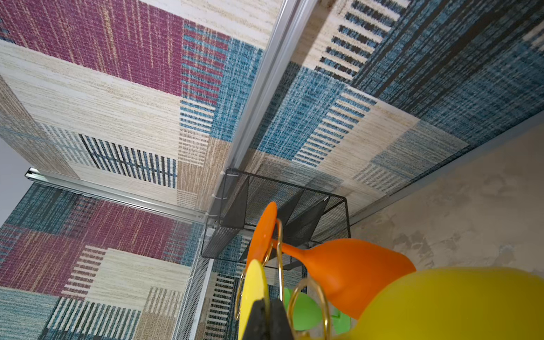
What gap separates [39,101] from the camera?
17.85 inches

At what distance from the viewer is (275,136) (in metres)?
0.49

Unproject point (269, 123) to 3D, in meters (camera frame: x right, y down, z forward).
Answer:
(-0.005, -0.083, 0.461)

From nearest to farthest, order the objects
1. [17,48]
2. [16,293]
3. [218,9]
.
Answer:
[218,9]
[17,48]
[16,293]

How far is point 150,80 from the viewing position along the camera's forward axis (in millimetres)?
395

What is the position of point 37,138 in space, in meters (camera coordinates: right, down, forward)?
(-0.569, -0.071, 0.563)

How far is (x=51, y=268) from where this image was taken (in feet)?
2.10

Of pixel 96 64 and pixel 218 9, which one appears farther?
pixel 96 64

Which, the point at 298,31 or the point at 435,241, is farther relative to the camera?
the point at 435,241

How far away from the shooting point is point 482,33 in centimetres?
30.0

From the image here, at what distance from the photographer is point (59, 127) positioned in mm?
516

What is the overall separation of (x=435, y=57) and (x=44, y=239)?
99.9cm

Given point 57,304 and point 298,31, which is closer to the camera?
point 298,31

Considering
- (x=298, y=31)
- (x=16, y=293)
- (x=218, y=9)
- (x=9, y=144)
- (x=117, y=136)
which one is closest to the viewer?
(x=298, y=31)

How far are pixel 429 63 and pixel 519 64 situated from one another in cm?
10.7

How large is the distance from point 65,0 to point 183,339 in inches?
28.84

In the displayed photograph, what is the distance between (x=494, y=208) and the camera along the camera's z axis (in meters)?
0.36

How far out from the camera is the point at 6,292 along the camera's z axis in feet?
1.92

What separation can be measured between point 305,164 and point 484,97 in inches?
12.51

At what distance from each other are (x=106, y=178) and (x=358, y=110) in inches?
28.48

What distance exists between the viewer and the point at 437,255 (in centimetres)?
41.8

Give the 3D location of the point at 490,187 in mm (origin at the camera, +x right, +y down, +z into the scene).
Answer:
(338, 26, 373)

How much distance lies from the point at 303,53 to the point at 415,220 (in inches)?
14.78
